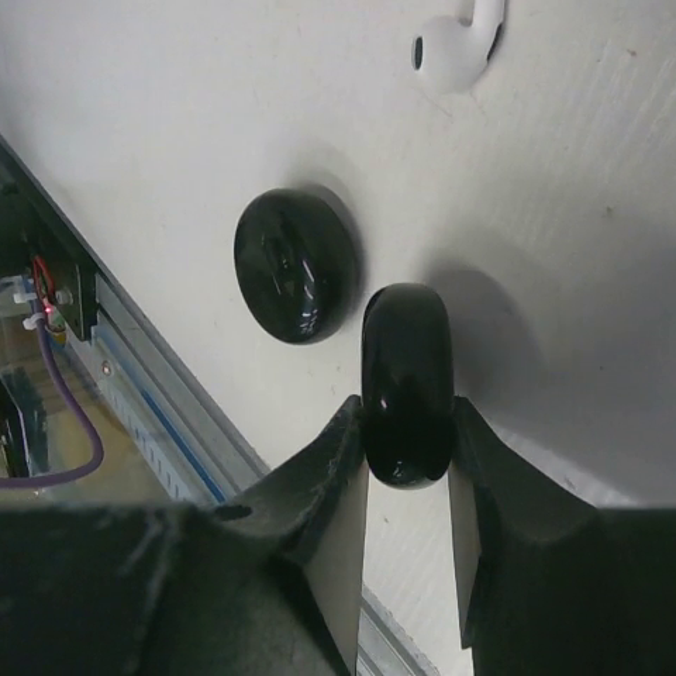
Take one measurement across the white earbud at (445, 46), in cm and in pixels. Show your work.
True size ≈ 1.8 cm
Endpoints: (413, 46), (495, 46)
Size in pixels = 495 − 413 = 82 px
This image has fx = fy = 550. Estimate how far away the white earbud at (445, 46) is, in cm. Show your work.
Depth = focal length × true size / size in pixels = 550 × 1.8 / 82 = 12.1 cm
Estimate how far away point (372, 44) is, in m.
0.142
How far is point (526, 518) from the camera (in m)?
0.071
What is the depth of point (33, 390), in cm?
68.8
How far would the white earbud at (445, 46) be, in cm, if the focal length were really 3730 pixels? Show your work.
Depth = focal length × true size / size in pixels = 3730 × 1.8 / 82 = 81.9 cm
